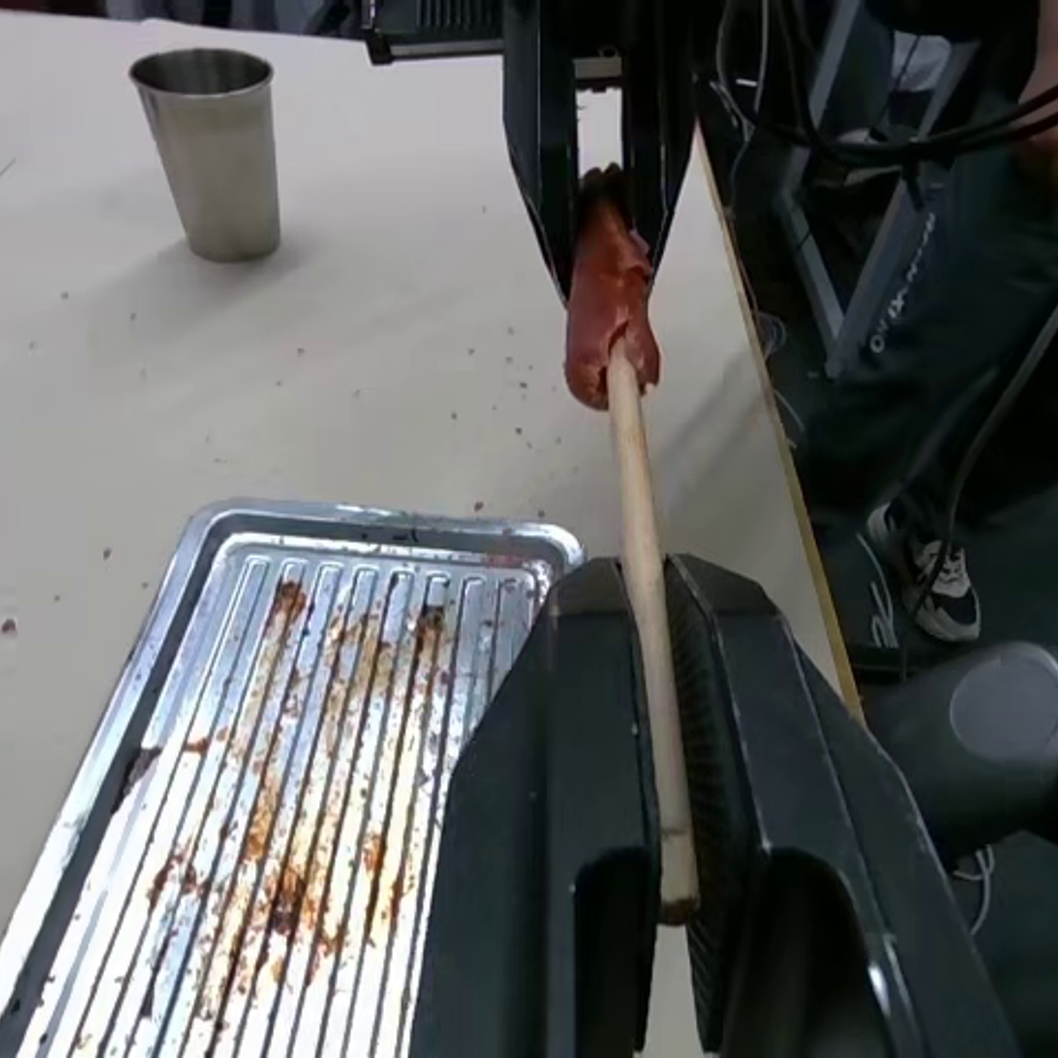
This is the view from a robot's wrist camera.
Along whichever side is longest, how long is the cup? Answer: 9.6 cm
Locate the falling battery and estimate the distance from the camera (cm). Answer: no falling battery in this image
